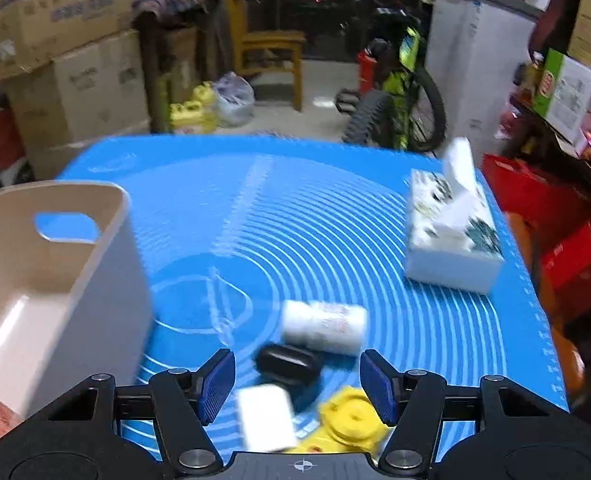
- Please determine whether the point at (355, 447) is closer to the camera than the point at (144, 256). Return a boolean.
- true
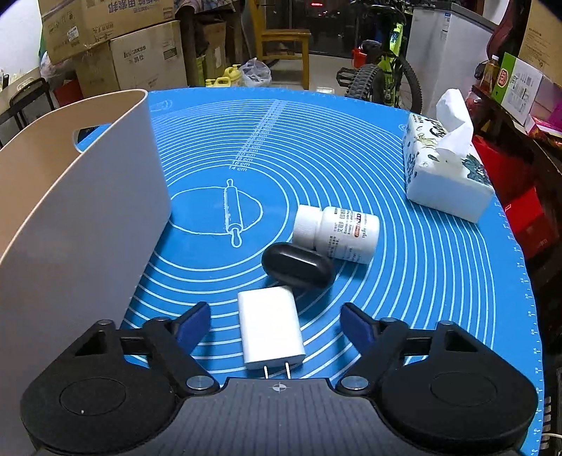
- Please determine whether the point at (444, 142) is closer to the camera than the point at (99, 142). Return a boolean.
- false
